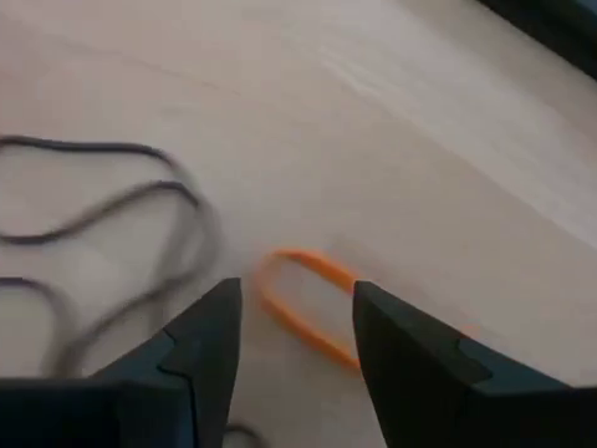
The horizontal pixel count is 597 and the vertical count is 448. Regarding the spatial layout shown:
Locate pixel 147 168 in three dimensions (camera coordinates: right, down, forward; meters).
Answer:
(-0.050, -0.018, 0.128)

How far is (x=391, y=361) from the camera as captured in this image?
84 millimetres

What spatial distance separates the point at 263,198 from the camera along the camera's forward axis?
0.135m

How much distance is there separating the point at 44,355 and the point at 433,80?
0.163 meters

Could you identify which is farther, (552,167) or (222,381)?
(552,167)

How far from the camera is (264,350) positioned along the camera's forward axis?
126 millimetres

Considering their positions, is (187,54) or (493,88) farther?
(493,88)

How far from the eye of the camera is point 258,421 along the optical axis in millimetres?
121

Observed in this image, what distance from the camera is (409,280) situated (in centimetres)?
14.0

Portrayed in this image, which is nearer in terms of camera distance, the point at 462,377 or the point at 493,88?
the point at 462,377

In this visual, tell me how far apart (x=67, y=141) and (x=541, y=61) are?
0.182 metres

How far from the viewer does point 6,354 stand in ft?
0.359

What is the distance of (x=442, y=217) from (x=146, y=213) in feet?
0.334

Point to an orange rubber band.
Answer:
[305,305]

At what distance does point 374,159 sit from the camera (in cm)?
14.6

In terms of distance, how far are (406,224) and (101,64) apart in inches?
4.66

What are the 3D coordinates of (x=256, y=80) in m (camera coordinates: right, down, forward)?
(-0.015, -0.051, 0.142)

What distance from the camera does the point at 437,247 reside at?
0.474ft
